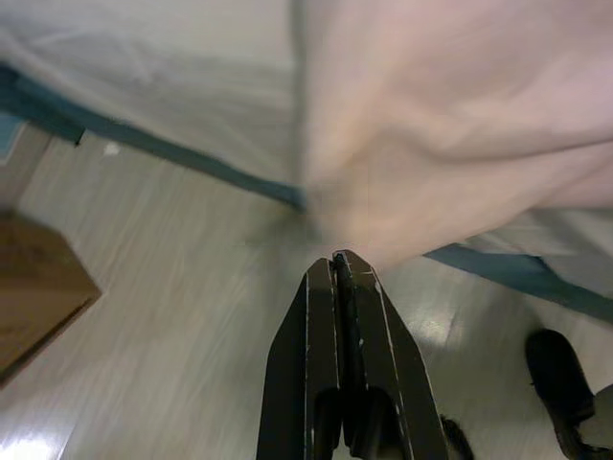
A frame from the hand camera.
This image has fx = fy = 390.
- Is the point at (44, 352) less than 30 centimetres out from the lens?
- Nope
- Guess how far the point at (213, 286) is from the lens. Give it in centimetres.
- It's about 74.8 centimetres away.
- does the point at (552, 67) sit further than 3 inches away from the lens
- Yep
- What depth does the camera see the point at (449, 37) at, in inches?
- That's 7.0 inches.
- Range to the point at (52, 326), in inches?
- About 29.1 inches from the camera.
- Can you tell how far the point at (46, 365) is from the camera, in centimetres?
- It's roughly 77.1 centimetres from the lens.
